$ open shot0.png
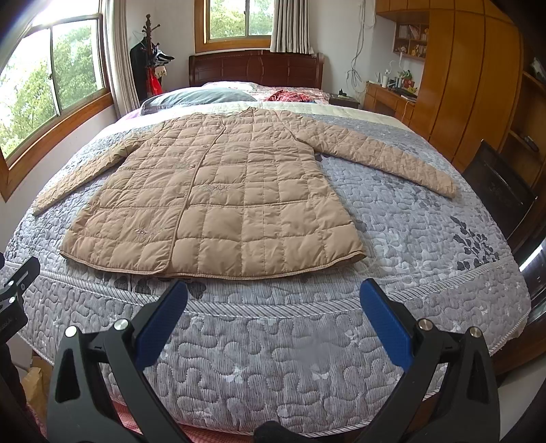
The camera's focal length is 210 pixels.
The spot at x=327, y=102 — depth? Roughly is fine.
202 centimetres
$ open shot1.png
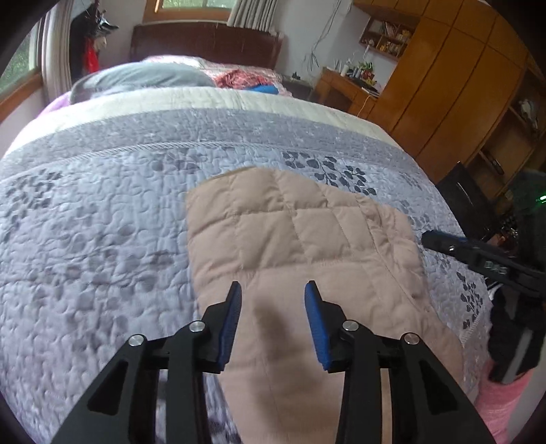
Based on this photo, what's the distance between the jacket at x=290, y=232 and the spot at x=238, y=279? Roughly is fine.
6 centimetres
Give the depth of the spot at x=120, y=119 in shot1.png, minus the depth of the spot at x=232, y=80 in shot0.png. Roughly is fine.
-194 centimetres
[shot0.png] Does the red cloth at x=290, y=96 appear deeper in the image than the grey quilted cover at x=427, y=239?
Yes
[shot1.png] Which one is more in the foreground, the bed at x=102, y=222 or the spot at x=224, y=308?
The spot at x=224, y=308
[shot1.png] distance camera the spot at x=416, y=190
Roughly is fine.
48 centimetres
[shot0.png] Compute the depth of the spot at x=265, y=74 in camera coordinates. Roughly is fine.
221 centimetres
